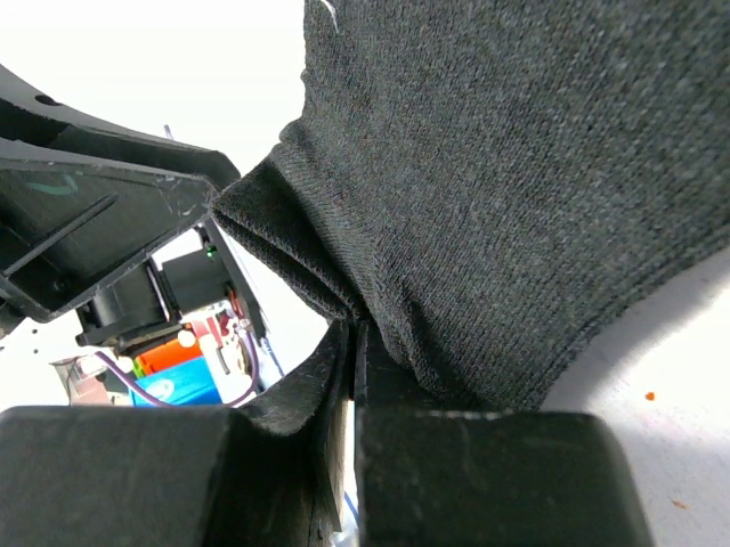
Between point 371,337 and point 451,210, the greater distance from the camera belongs to point 371,337.
Of point 79,27 and point 114,239, the camera is closer to point 114,239.
As for point 191,188 and point 577,329, the farther away is point 191,188.
Point 199,252 and point 371,337 sit about 16.3 in from each other.
The distance from point 451,210 to point 114,239 is 5.5 in.
The camera's distance to point 199,252 comes out to 19.1 in.
